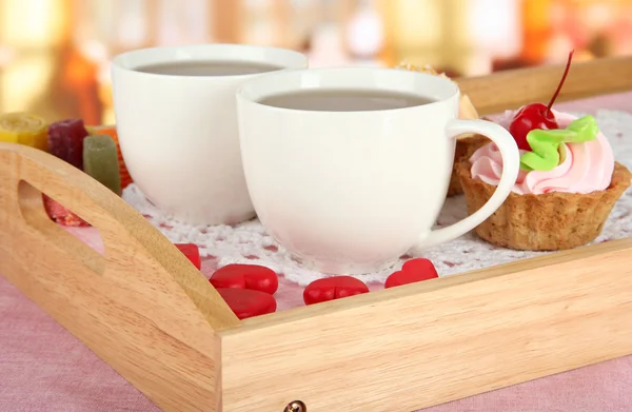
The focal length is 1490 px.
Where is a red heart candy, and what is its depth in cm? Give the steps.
Location: (247, 277)
Endpoints: (211, 276), (278, 280)
Apparent size = √((278 − 211)² + (280 − 276)²) = 67 px
True size ≈ 3.0 cm
Distance = focal length × true size / apparent size = 1490 × 3.0 / 67 = 66.7 cm
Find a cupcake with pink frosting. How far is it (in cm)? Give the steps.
Location: (548, 183)
Endpoints: (468, 211), (624, 167)
Apparent size = √((624 − 468)² + (211 − 167)²) = 162 px
True size ≈ 7.9 cm
Distance = focal length × true size / apparent size = 1490 × 7.9 / 162 = 72.7 cm
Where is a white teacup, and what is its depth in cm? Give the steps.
Location: (357, 167)
Endpoints: (243, 162), (517, 175)
Apparent size = √((517 − 243)² + (175 − 162)²) = 274 px
True size ≈ 12.3 cm
Distance = focal length × true size / apparent size = 1490 × 12.3 / 274 = 66.9 cm
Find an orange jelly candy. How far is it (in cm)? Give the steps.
Location: (118, 150)
Endpoints: (101, 125), (130, 182)
Apparent size = √((130 − 101)² + (182 − 125)²) = 64 px
True size ≈ 3.6 cm
Distance = focal length × true size / apparent size = 1490 × 3.6 / 64 = 83.8 cm
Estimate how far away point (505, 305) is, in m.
0.630
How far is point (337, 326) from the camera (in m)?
0.595
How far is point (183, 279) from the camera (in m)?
0.601
